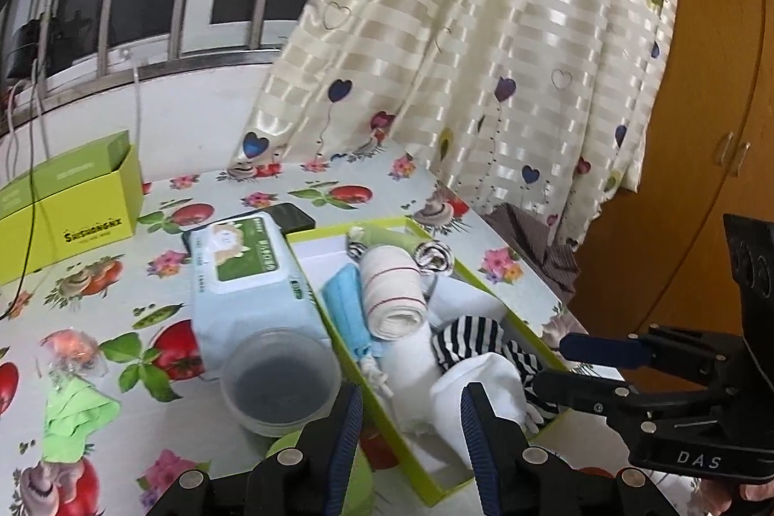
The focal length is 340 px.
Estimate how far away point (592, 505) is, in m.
0.06
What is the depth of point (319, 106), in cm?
46.7
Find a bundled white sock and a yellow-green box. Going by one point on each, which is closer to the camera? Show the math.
Bundled white sock: pixel (393, 301), depth ≈ 23.3 cm
Yellow-green box: pixel (430, 489), depth ≈ 17.5 cm
Comparison: 17.5 < 23.3
Closer to the camera: yellow-green box
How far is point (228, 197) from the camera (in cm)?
43.9
